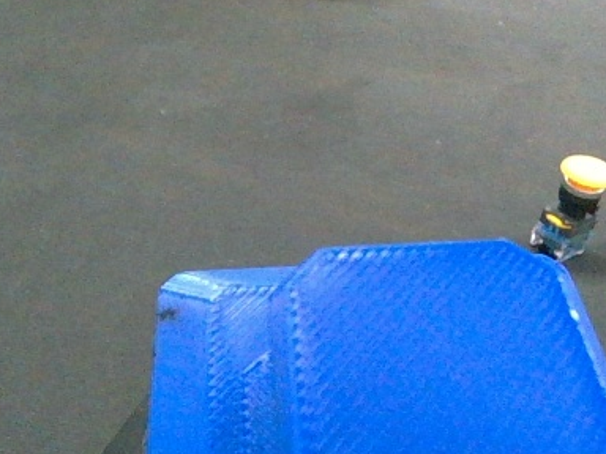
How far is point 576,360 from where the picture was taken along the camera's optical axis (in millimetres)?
64

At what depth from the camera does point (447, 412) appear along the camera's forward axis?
6.2 cm

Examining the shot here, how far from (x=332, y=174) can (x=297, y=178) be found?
0.033 meters

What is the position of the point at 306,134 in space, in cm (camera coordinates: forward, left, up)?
(64.6, -0.4, 9.2)

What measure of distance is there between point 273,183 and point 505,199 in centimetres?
20.8

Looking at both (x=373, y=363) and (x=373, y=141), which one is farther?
(x=373, y=141)

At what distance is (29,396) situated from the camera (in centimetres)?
36.5

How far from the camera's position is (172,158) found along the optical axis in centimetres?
58.7

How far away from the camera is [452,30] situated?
94.7cm

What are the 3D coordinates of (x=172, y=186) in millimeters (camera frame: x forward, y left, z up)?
(550, 112, 34)

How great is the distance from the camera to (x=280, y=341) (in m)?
0.066

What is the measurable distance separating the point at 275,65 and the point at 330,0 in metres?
0.284

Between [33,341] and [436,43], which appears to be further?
[436,43]

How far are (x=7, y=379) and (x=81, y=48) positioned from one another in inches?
20.48

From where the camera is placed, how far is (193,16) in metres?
0.901

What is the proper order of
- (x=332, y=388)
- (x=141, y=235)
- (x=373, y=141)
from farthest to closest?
(x=373, y=141) > (x=141, y=235) > (x=332, y=388)

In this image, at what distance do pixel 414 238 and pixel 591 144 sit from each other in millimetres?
294

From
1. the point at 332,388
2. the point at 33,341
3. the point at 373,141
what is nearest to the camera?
the point at 332,388

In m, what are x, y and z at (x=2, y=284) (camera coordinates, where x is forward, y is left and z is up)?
(0.437, 0.209, -0.040)

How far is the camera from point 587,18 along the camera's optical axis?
3.493 feet

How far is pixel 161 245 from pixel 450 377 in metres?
0.438

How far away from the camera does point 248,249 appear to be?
0.488m
